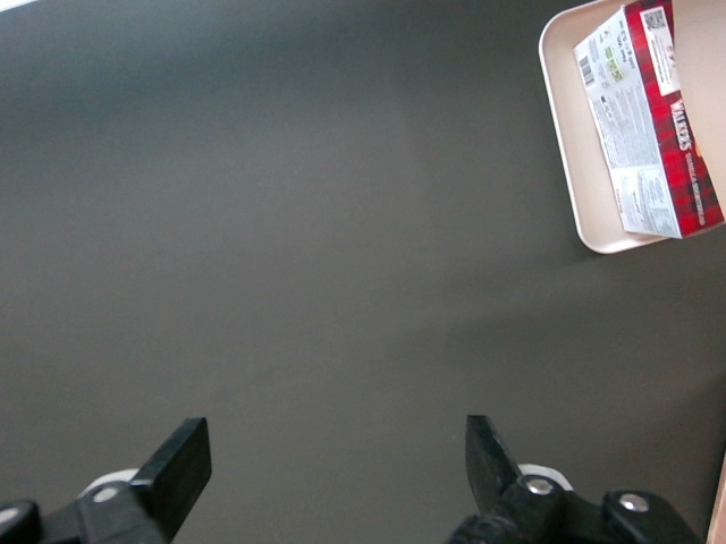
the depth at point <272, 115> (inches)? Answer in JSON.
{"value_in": 19.9}

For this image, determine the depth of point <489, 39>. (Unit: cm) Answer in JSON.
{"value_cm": 47.8}

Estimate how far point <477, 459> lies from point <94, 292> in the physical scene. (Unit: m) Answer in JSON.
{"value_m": 0.565}

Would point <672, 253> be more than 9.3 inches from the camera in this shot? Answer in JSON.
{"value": true}

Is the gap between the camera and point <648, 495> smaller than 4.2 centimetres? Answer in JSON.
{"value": false}

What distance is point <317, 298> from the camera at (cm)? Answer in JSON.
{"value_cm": 53.4}

